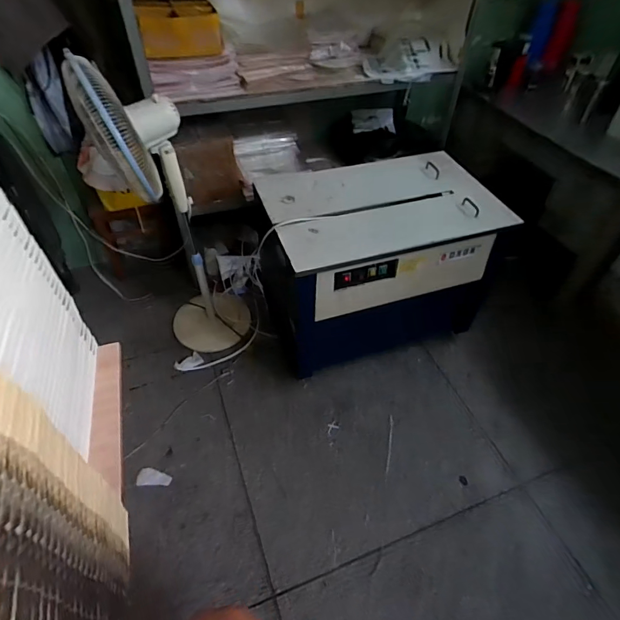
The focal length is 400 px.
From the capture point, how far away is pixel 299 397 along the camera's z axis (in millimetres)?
1731

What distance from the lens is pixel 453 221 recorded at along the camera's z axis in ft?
5.010

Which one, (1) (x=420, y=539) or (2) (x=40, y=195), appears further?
(2) (x=40, y=195)

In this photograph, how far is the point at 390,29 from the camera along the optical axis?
177.1cm

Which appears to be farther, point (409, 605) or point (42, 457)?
point (409, 605)

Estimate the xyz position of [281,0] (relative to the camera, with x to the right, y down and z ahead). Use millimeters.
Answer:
(-120, -1314, 1712)

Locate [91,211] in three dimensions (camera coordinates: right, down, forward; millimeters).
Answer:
(-1053, -472, 1945)

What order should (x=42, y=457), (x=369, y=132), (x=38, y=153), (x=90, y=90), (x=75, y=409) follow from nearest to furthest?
(x=42, y=457) → (x=75, y=409) → (x=90, y=90) → (x=38, y=153) → (x=369, y=132)

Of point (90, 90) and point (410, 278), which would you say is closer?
point (90, 90)

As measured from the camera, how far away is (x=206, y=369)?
5.890 feet

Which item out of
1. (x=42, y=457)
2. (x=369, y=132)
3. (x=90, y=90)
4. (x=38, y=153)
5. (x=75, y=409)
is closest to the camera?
(x=42, y=457)

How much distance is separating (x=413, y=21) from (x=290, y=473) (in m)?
1.931

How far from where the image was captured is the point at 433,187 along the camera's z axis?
5.208 ft

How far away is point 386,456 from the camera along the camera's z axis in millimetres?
1583

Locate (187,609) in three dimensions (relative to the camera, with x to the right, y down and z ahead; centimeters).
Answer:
(-36.2, 88.6, 119.4)

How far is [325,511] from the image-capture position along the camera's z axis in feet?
4.709

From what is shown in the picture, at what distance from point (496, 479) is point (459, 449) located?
0.517 ft

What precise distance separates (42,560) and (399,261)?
4.069 feet

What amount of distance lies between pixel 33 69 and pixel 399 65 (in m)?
1.427

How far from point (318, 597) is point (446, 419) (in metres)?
0.811

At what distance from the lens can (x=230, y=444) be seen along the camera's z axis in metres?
1.584

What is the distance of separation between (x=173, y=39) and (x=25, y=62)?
1.942 feet

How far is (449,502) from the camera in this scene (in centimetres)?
144.0
